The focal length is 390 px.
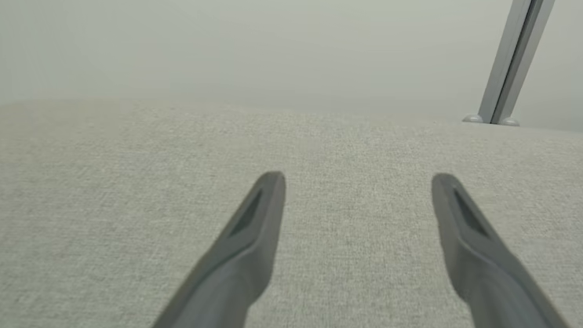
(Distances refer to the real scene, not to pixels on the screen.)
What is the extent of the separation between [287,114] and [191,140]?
96 mm

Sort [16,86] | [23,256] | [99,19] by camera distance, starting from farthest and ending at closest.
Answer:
[16,86] → [99,19] → [23,256]

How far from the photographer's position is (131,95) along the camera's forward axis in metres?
0.743

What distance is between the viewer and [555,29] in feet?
1.818

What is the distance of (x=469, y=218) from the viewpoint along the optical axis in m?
0.082

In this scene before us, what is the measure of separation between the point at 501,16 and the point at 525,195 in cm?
43.0

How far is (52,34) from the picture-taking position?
0.709 metres

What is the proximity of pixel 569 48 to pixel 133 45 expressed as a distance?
73.1 centimetres

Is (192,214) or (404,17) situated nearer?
(192,214)

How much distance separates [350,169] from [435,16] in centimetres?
41.1

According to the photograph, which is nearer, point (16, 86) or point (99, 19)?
point (99, 19)

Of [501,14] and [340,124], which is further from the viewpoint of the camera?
[501,14]

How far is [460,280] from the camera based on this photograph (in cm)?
7.6

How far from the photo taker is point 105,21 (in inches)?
26.71

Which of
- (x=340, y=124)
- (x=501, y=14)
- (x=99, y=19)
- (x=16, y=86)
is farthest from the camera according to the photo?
(x=16, y=86)

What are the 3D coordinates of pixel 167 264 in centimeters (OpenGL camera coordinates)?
(-6.3, -5.2, -21.6)

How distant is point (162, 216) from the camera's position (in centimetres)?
24.8

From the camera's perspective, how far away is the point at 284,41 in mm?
639

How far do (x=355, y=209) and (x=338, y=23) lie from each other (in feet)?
1.447

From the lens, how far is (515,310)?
60mm

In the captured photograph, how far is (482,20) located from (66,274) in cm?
61.1

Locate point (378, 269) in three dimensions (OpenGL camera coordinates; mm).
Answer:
(47, -57, -205)

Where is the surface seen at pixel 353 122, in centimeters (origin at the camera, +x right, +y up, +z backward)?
(6.0, 4.1, -36.8)
